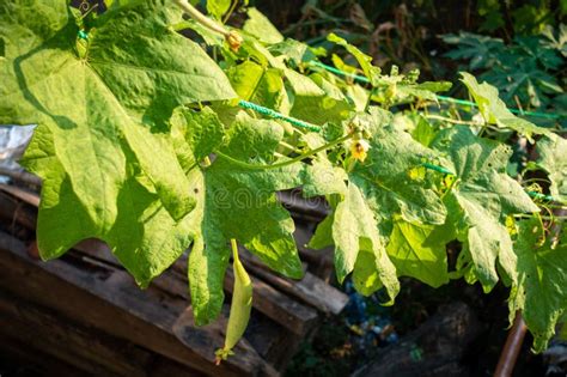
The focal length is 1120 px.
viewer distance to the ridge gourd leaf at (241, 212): 117cm
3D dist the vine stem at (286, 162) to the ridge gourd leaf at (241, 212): 7cm
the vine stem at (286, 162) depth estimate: 116cm
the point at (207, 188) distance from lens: 117cm
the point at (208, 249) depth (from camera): 116cm
